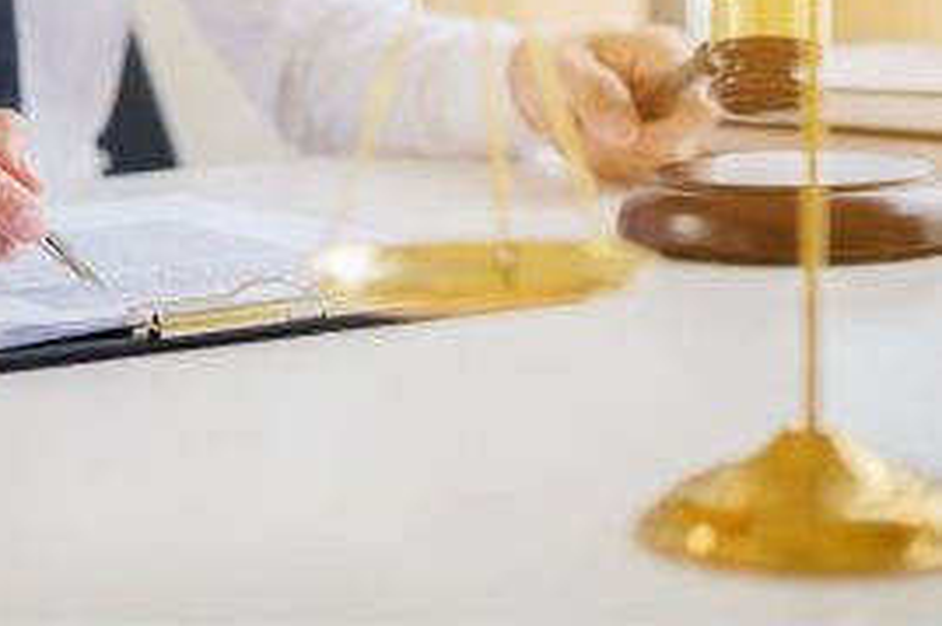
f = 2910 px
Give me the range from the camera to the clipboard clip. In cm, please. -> 98.8
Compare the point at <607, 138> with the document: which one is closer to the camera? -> document
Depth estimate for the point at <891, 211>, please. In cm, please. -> 110.7
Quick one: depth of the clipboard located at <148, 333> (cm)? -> 97.7
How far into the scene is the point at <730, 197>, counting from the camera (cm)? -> 112.6
